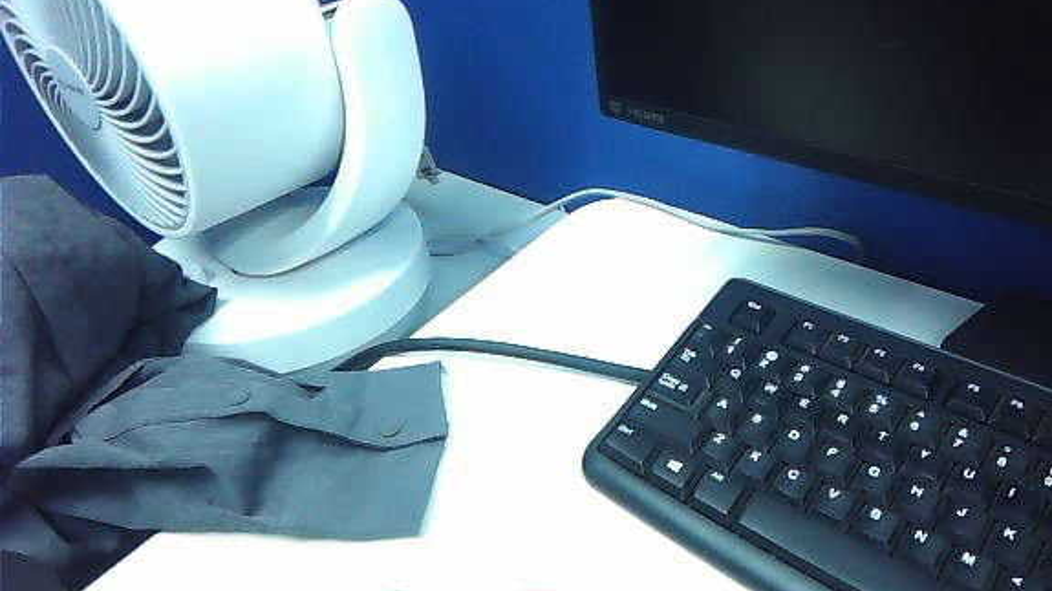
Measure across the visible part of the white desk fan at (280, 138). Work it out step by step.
Real span ≈ 21.9 cm
Edges: (64, 138), (421, 138)
Span in pixels = 421 - 64 = 357 px
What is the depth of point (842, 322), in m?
0.431
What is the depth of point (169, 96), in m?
0.405
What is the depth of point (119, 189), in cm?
51.3
